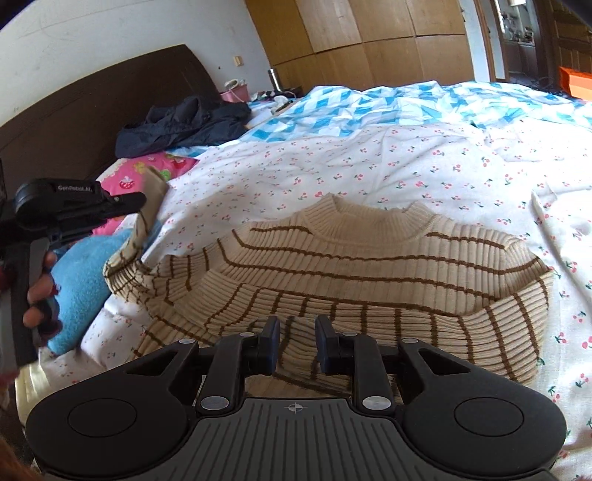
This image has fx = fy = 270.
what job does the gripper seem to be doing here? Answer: folding clothes
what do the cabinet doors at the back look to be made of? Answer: wood or wood veneer
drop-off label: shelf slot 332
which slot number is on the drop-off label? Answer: The label says slot 332.
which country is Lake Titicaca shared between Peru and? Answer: Lake Titicaca is shared between Peru and Bolivia.
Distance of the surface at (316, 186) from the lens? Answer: 16.9 inches
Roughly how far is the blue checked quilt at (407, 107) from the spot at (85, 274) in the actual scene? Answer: 31.3 inches
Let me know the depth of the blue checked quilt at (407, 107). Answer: 23.5 inches
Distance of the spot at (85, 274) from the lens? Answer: 14.4 inches
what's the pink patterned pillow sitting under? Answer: dark bundled cloth
